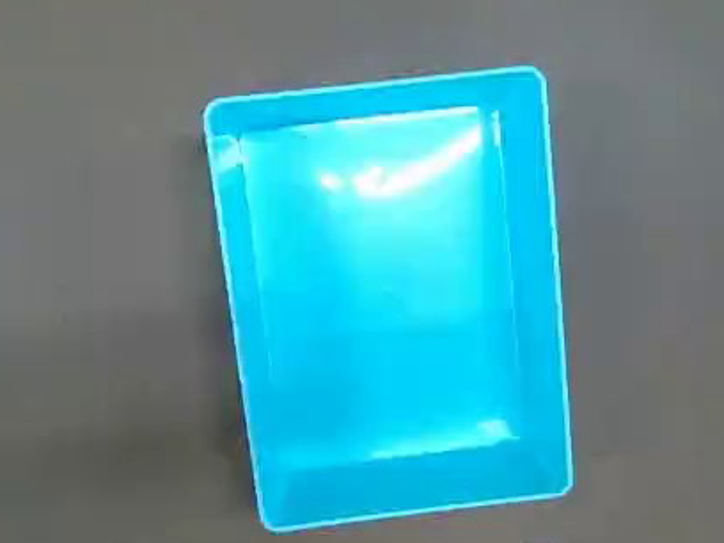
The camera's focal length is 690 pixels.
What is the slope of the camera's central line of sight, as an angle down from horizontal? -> about 85 degrees
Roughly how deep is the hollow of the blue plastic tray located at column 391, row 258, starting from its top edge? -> about 88 millimeters
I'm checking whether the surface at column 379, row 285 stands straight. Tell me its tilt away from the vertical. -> about 88 degrees
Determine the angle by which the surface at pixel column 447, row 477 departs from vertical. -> about 6 degrees
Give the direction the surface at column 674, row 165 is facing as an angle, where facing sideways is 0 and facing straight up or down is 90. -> about 90 degrees
